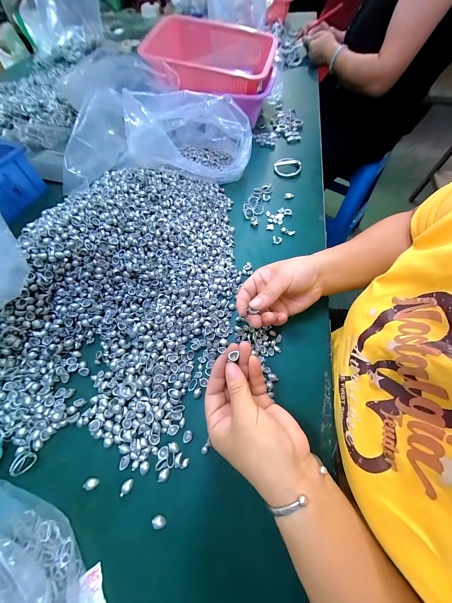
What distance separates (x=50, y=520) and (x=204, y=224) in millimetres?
413

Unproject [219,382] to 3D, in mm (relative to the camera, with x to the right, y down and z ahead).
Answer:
(-6, 83, 212)

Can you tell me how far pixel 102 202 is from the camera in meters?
0.331

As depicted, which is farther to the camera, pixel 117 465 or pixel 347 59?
pixel 347 59

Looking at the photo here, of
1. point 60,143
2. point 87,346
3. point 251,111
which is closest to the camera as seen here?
point 87,346

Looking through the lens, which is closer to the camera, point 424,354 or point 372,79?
point 424,354

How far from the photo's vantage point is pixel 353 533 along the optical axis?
155 millimetres

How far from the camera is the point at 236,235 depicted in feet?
1.248

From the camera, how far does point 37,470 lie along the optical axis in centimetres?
22.3

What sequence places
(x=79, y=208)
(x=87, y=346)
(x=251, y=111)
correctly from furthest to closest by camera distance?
(x=251, y=111) → (x=79, y=208) → (x=87, y=346)

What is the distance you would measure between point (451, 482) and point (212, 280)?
0.953 ft

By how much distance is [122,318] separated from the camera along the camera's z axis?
0.301 metres

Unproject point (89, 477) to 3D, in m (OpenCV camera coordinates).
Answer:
(-0.145, 0.187, 0.219)

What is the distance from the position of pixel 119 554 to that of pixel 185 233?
38.5 centimetres

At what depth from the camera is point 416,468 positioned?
132mm

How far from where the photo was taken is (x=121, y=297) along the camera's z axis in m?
0.311

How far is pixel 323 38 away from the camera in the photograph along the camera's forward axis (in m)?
0.591

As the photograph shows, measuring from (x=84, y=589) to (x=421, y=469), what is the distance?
0.293 m

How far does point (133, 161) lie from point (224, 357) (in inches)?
15.92

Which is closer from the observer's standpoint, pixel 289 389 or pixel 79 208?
pixel 289 389

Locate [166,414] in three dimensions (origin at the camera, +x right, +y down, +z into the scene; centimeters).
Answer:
(-7.0, 13.2, 24.1)

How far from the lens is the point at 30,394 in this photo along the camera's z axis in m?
0.251

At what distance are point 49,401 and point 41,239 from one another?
0.709 feet
